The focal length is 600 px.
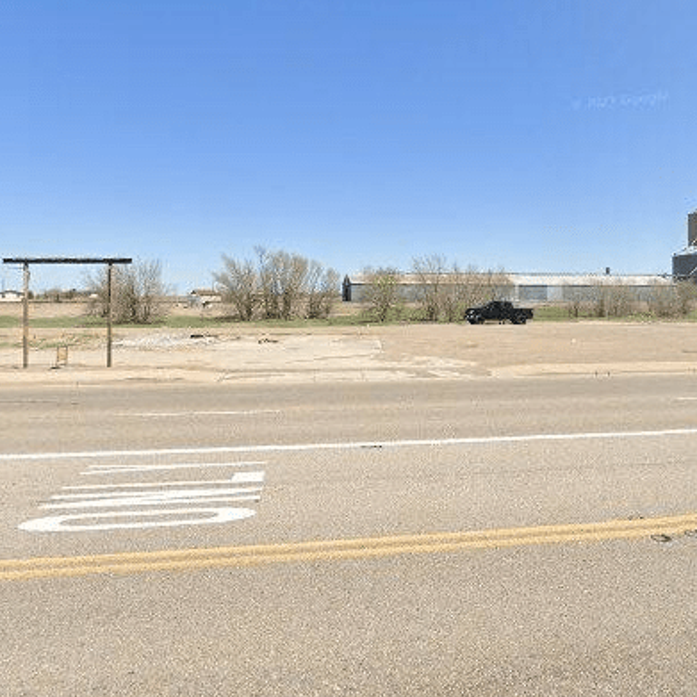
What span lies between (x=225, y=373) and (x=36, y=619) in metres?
12.9

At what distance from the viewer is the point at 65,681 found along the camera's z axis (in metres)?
3.04

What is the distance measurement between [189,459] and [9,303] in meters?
86.5

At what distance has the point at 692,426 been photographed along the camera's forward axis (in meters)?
8.34

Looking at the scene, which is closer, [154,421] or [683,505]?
[683,505]

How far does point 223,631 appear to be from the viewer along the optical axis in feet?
11.2

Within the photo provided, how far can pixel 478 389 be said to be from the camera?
12868mm

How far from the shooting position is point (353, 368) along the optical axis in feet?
55.8

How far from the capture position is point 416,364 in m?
18.1

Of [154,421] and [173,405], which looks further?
[173,405]

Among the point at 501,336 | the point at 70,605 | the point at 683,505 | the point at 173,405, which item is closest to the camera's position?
the point at 70,605

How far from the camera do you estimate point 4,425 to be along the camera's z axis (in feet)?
30.8

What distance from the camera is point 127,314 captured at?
4697 cm

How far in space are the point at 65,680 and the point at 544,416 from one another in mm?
7806

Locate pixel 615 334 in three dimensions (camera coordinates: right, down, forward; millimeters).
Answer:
(13711, -725, 29645)

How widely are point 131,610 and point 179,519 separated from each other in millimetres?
1482

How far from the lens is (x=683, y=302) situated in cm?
5215

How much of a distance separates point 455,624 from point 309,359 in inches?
645

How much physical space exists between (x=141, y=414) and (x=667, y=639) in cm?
871

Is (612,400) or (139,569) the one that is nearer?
(139,569)

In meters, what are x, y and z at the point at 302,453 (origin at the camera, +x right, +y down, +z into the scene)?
(-0.52, 1.22, 7.25)

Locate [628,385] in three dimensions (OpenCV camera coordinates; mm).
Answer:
(6301, 839, 13089)

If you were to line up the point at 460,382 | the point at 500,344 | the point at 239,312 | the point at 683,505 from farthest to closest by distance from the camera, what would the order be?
1. the point at 239,312
2. the point at 500,344
3. the point at 460,382
4. the point at 683,505
